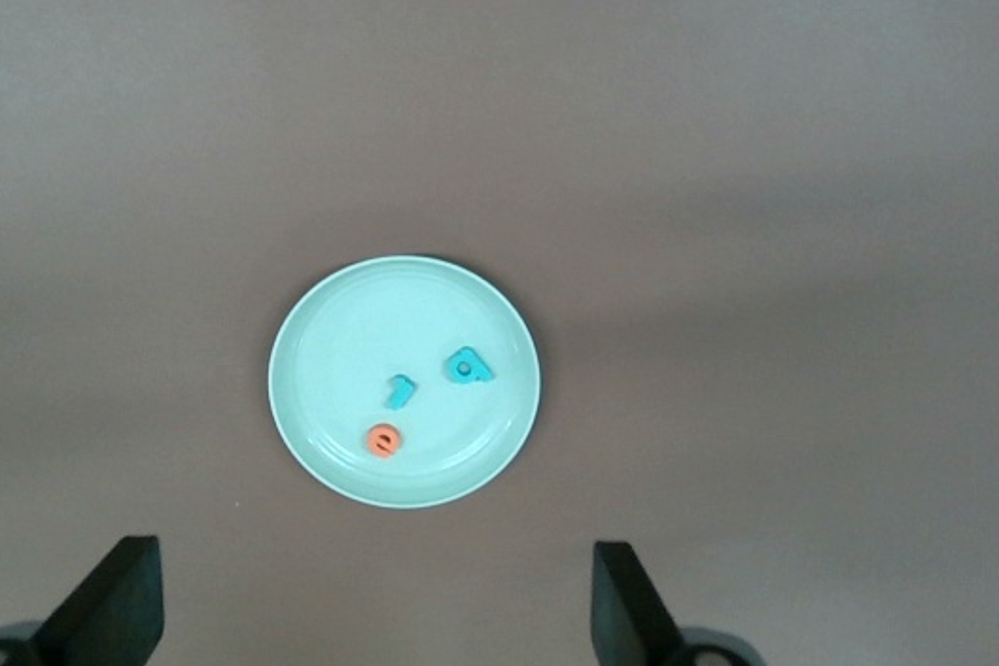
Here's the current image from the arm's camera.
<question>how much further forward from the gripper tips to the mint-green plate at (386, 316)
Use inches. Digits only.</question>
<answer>15.0</answer>
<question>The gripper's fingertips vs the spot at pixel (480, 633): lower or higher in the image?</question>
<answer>higher</answer>
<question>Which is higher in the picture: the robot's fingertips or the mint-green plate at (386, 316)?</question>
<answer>the mint-green plate at (386, 316)</answer>
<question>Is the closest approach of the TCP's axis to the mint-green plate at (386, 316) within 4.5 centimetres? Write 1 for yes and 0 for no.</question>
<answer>1</answer>
